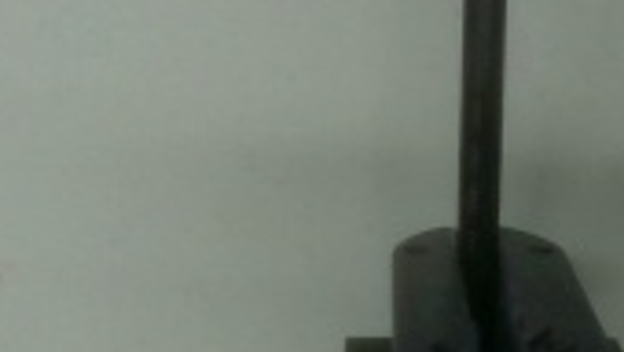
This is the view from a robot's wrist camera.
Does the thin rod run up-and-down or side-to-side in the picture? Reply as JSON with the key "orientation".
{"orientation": "up-and-down"}
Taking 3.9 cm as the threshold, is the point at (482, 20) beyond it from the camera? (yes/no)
yes
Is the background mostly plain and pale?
Yes, it is.
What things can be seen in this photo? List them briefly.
A dark rod, a dark grey rounded block, a pale plain surface
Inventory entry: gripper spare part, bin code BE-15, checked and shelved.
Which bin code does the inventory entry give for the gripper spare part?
The bin code given is BE-15.
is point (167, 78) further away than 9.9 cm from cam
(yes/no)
yes
